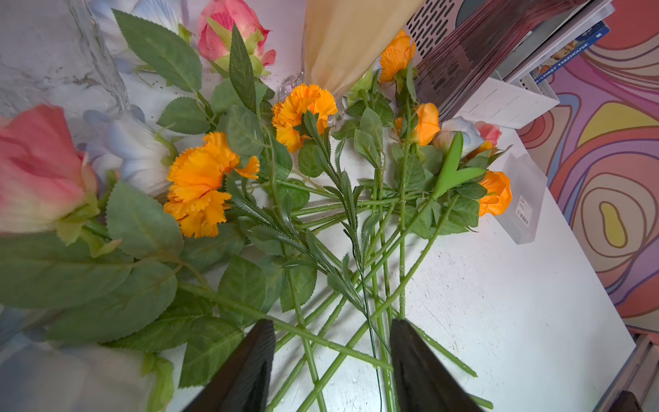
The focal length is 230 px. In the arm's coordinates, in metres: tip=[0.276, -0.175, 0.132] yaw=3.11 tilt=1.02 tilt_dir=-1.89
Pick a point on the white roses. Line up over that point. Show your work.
White roses: pixel (132, 149)
Going straight down, the gripper lands at: (270, 333)
Gap right in the image: about -0.114 m
Gap up in the image: about 0.102 m
Image right, in the arm's axes = (cos(yaw), sin(yaw)) = (cos(3.11), sin(3.11)) = (-1.000, 0.032)
Image up, in the arm's axes = (-sin(yaw), cos(yaw)) = (-0.032, -1.000)
Move = gap right * image right + gap up * image up = -0.114 * (-1.000, 0.032) + 0.102 * (-0.032, -1.000) = (0.111, -0.106) m
Target = tip + move = (0.276, -0.175) + (0.111, -0.106) = (0.387, -0.281) m
Distance to move = sqrt(0.111^2 + (-0.106)^2) = 0.153 m
Already lined up (within 0.02 m)? 0.153 >= 0.02, so no
